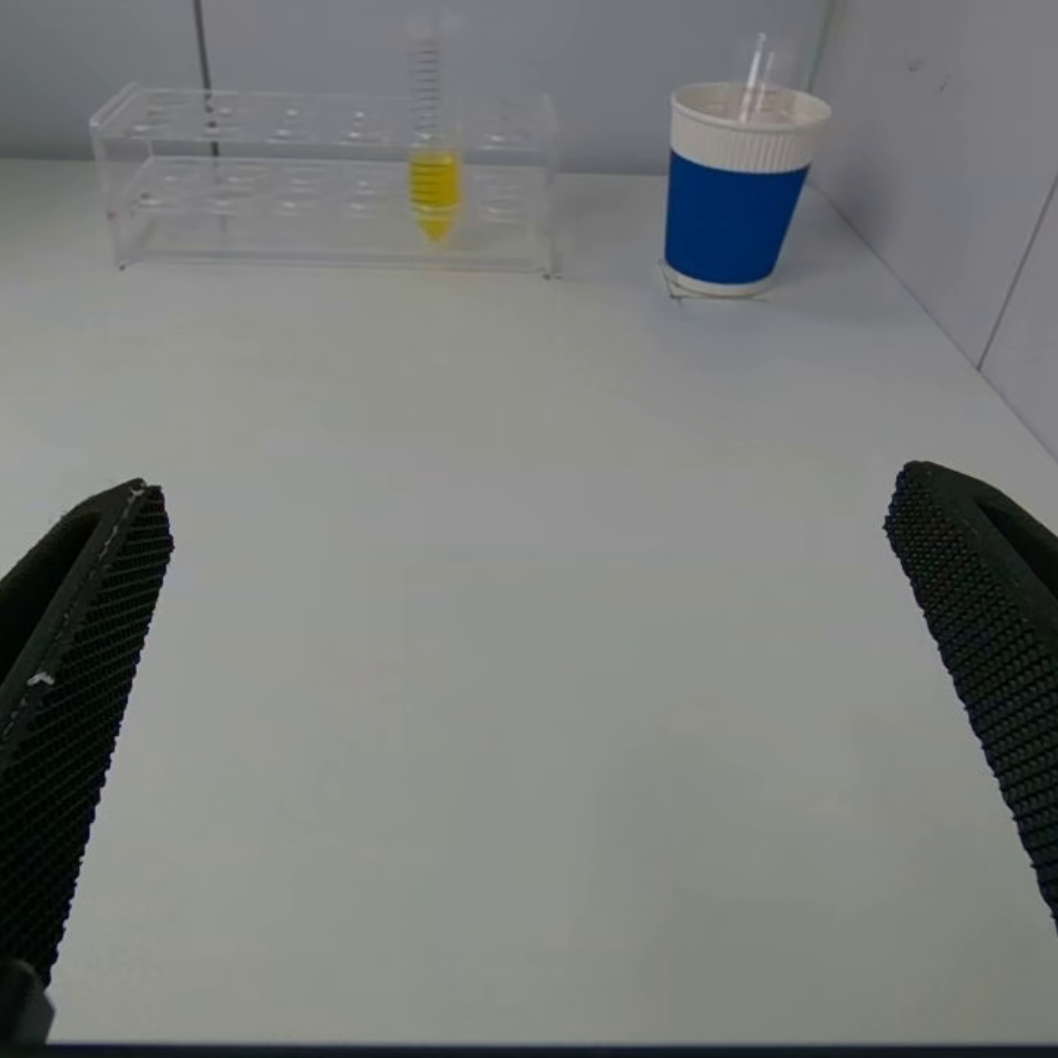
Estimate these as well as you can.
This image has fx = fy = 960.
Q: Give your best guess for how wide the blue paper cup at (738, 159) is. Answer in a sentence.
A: The breadth of the blue paper cup at (738, 159) is about 6.2 cm.
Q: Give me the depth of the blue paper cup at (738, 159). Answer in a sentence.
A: From the viewpoint of this photo, the blue paper cup at (738, 159) is 45.2 cm away.
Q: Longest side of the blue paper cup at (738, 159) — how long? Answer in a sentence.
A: The longest measurement of the blue paper cup at (738, 159) is around 8.9 cm.
